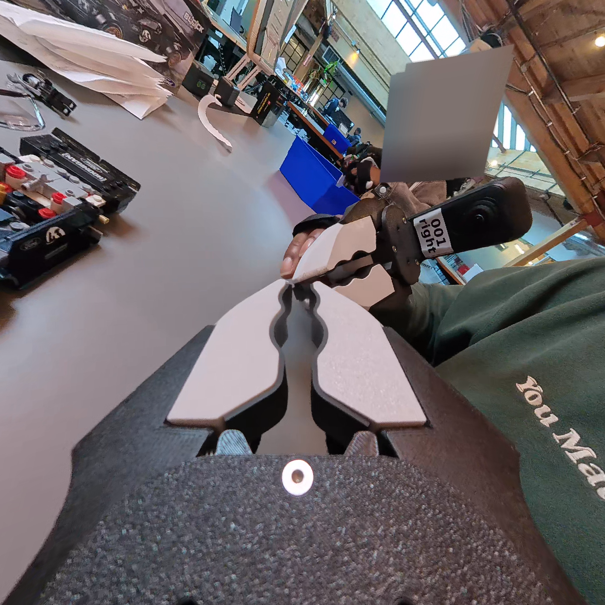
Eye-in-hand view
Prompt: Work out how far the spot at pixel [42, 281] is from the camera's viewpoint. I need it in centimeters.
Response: 15.1

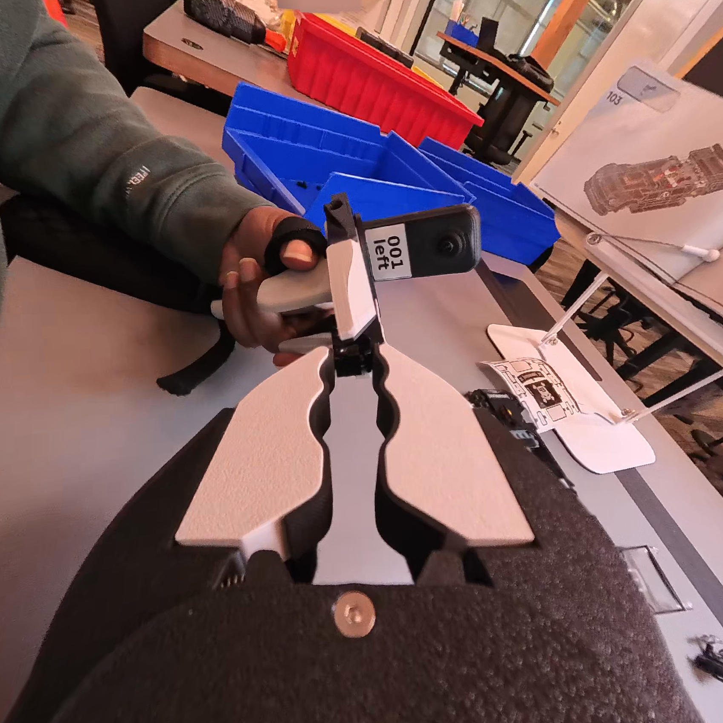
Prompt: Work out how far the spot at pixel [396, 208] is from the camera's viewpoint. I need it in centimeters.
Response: 44.3

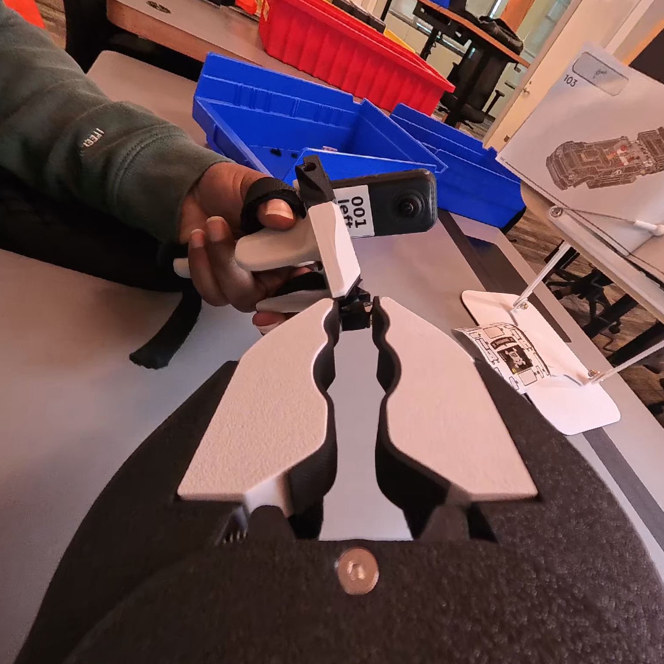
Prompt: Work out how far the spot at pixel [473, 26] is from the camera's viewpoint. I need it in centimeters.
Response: 245.9

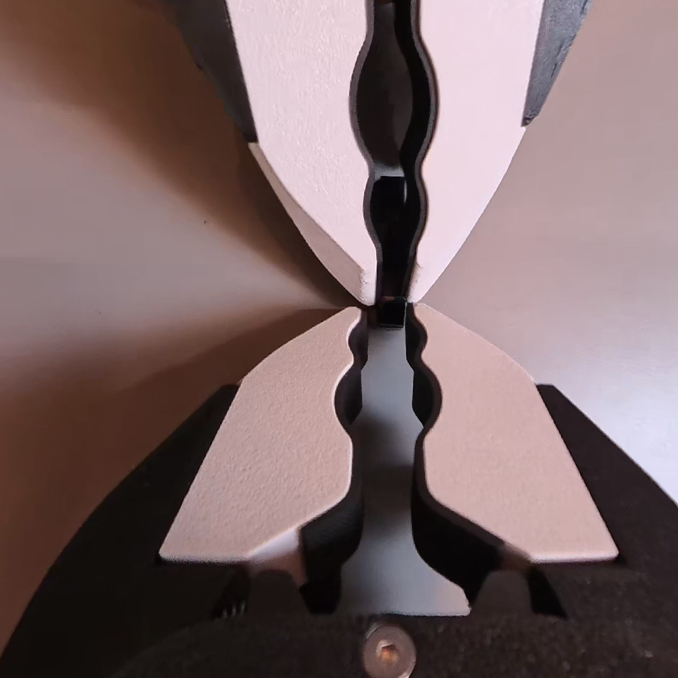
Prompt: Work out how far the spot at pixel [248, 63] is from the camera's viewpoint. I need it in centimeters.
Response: 9.2

